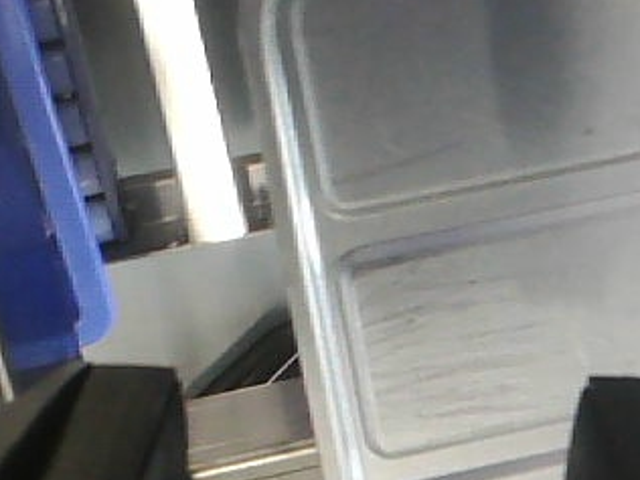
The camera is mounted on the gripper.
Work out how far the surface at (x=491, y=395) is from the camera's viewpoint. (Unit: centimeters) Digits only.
18.3
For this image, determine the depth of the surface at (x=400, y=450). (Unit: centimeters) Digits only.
18.4
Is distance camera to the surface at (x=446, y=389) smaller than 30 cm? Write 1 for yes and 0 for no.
1
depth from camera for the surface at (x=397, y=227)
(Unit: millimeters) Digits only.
173
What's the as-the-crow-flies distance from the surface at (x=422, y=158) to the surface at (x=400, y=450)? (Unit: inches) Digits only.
2.2
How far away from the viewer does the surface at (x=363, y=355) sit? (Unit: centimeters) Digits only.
17.9
